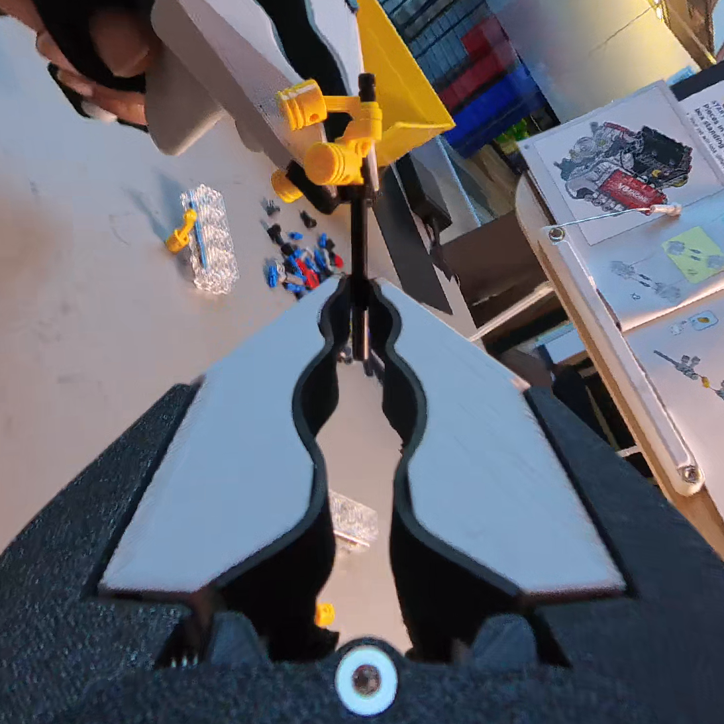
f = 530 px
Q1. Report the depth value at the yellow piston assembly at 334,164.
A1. About 12.7 centimeters

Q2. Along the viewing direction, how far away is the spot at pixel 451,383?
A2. About 9.8 centimeters

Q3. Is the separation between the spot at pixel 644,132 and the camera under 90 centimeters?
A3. Yes

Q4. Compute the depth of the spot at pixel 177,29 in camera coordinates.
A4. About 12.9 centimeters

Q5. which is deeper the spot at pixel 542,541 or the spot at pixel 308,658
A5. The spot at pixel 308,658

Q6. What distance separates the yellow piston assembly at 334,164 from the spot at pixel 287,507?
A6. About 8.6 centimeters

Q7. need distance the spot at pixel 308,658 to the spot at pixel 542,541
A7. About 19.2 centimeters

